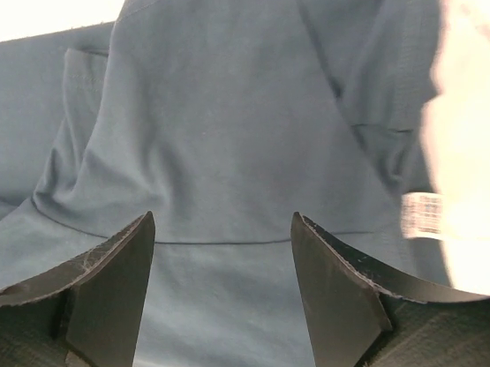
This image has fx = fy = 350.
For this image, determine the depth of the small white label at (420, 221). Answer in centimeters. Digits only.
20
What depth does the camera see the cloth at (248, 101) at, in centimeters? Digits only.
21
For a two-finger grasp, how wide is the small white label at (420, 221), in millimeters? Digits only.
21
